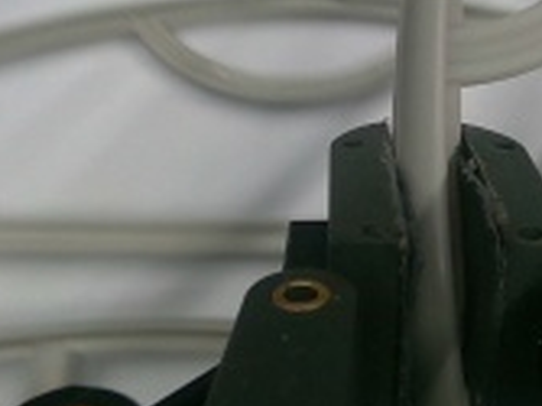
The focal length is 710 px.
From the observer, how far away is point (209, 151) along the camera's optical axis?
0.842 ft

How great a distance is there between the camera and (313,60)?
265 millimetres

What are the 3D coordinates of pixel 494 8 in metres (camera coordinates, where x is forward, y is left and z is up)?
(0.266, -0.089, 0.077)

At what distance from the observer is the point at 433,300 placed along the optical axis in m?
0.091

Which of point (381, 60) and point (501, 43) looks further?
point (381, 60)

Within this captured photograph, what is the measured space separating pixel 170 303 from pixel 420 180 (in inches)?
6.07

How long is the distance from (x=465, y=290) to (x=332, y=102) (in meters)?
0.172

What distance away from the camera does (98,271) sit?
0.245 m

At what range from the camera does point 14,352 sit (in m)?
0.236

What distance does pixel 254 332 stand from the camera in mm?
67

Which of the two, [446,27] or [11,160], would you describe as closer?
[446,27]

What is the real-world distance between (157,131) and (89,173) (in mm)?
28

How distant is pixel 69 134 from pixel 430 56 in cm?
18.7

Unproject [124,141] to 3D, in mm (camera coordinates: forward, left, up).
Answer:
(262, 52, 23)

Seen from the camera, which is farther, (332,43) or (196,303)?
(332,43)

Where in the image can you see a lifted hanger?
(436, 76)

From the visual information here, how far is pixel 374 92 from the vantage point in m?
0.256

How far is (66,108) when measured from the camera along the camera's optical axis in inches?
10.61
